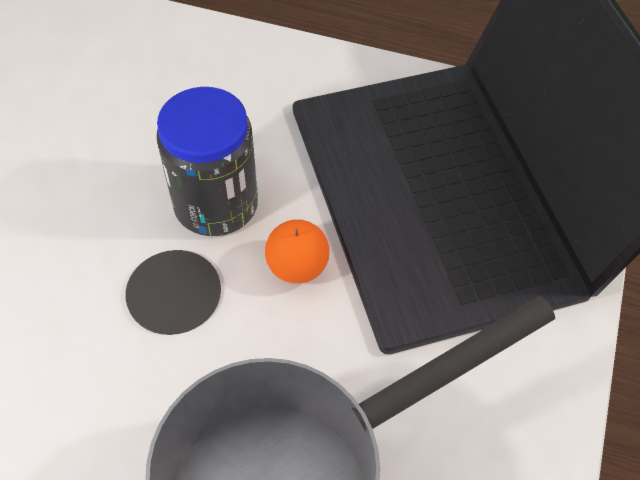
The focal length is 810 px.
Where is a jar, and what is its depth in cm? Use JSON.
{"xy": [208, 160], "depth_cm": 70.8}
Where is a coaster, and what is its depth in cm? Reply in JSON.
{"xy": [173, 292], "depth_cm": 77.1}
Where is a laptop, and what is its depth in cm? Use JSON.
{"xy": [488, 173], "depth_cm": 84.0}
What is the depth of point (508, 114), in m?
0.860
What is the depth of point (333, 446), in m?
0.692
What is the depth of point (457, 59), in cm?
199.6
